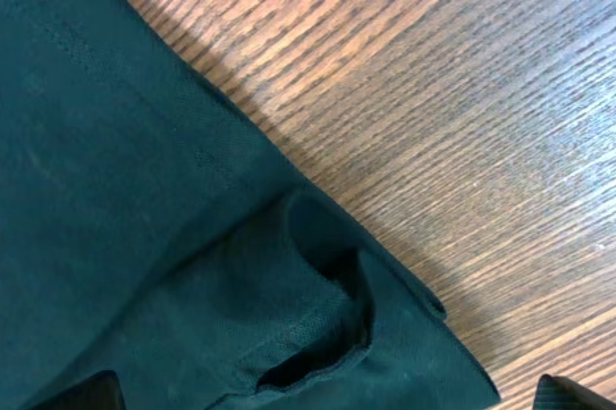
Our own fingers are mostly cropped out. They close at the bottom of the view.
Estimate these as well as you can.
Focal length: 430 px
distance, fingertips to the garment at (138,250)	88 millimeters.
